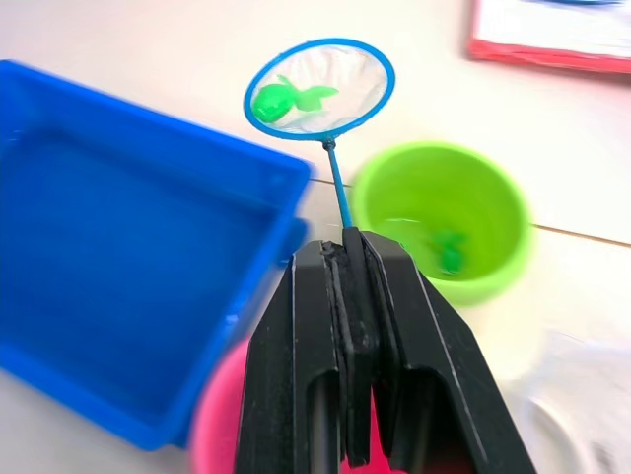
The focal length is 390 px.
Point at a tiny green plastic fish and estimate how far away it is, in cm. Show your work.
Position in the image: (274, 99)
Edge pixels: (252, 105), (322, 86)
Size in pixels = √((322 − 252)² + (105 − 86)²) = 73 px
True size ≈ 3.9 cm
Distance from the camera = focal length × true size ÷ size in pixels = 390 × 3.9 ÷ 73 = 20.8 cm
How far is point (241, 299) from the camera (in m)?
0.219
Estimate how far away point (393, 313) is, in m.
0.063
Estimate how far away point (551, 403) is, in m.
0.242
